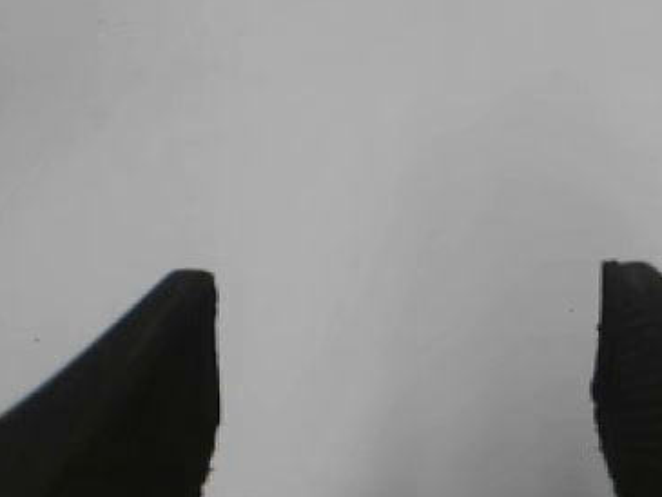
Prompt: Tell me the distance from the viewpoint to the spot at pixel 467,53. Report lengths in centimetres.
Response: 44.5

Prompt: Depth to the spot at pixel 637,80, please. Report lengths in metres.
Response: 0.429

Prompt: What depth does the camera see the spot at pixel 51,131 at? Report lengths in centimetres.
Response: 43.4

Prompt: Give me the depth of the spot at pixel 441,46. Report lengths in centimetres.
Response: 44.7

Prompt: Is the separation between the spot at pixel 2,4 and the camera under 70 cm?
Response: Yep

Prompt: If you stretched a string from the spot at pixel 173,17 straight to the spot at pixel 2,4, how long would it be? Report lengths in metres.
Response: 0.089

